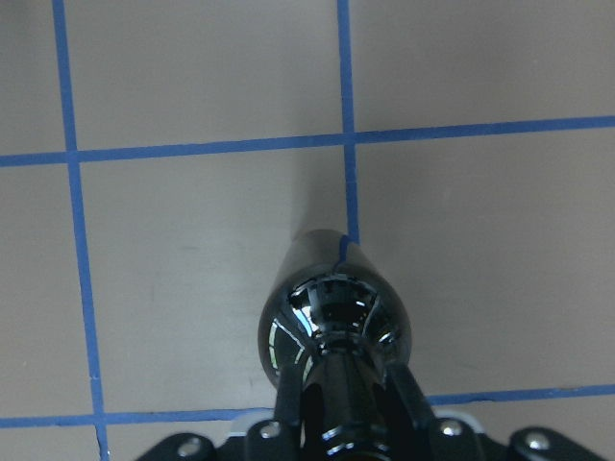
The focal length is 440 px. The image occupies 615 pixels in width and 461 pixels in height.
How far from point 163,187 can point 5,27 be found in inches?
7.49

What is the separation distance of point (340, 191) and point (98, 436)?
0.32 meters

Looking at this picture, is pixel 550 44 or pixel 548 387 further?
pixel 548 387

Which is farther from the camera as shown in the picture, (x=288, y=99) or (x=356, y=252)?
(x=288, y=99)

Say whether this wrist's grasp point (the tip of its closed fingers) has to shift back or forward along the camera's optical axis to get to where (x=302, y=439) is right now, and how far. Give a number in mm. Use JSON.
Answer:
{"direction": "back", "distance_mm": 37}

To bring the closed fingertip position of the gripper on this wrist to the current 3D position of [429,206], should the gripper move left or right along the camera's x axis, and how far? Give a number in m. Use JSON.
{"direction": "right", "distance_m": 0.091}

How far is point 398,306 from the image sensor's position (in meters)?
0.21

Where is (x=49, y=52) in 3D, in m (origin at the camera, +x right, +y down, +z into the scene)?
(-0.224, -0.152, 0.378)

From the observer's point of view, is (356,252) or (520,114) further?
(520,114)

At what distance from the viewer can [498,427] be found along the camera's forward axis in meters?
0.41

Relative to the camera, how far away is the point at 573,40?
1.228 ft

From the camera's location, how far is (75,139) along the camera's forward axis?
38.5 centimetres

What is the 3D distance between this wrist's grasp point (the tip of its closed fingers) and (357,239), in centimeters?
23.8

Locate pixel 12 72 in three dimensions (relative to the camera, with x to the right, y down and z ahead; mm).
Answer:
(-258, -135, 380)

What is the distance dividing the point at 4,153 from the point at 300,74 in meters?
0.27

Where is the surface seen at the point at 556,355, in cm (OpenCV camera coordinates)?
(22.2, 11.4, 40.1)

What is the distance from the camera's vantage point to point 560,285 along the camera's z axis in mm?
395

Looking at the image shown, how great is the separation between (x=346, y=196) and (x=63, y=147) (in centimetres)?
24.9

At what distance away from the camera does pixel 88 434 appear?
410 millimetres

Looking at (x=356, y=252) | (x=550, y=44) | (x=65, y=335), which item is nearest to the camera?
(x=356, y=252)

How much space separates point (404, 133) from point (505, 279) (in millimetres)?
158

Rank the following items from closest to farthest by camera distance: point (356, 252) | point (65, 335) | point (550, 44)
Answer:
point (356, 252), point (550, 44), point (65, 335)

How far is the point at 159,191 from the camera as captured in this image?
38.9 cm

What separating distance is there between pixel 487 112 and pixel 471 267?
5.30 inches

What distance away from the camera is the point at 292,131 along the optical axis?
38.3 cm

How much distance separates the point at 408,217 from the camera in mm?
390

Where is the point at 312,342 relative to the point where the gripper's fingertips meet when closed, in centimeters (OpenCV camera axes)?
(-1.1, -1.2, 2.1)
